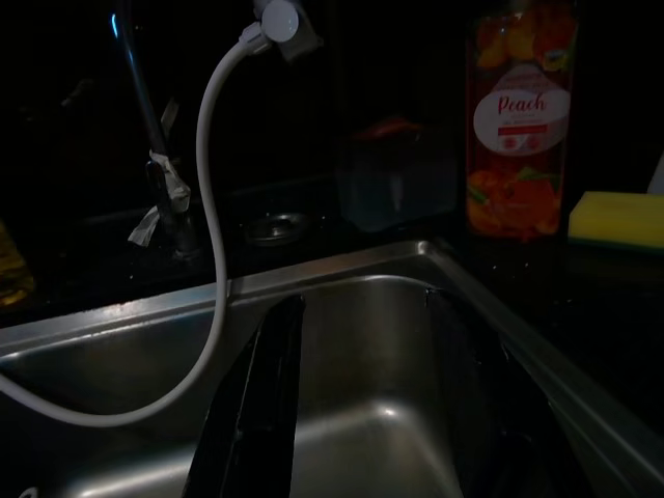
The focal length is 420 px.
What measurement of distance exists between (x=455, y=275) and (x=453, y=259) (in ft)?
0.057

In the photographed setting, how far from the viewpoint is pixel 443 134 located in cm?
46.1

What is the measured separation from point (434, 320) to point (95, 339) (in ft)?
1.374

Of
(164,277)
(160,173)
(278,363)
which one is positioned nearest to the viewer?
(278,363)

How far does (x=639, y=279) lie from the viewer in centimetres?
32.8

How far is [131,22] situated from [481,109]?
325mm

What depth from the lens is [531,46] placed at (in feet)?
1.130

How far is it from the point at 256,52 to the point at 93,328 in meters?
0.312

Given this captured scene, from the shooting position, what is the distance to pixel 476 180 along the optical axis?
0.409 m

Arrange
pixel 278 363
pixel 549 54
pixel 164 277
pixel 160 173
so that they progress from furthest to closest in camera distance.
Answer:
1. pixel 164 277
2. pixel 160 173
3. pixel 549 54
4. pixel 278 363

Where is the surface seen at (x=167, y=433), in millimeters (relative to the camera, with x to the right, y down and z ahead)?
(-181, 210, 458)

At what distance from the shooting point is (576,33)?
336 millimetres

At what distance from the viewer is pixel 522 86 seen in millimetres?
359

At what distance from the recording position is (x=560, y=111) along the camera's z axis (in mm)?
358

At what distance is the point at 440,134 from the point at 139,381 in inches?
16.38

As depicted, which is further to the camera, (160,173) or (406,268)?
(406,268)

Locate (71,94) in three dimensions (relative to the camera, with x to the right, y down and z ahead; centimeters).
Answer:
(-27.5, -15.3, 44.2)

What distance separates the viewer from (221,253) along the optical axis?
1.431ft

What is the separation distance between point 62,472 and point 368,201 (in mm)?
432

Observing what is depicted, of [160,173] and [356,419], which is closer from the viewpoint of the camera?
[160,173]

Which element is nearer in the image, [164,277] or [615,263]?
[615,263]

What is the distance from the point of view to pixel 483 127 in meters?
0.385

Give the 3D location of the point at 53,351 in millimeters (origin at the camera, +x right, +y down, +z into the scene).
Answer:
(-276, 109, 414)
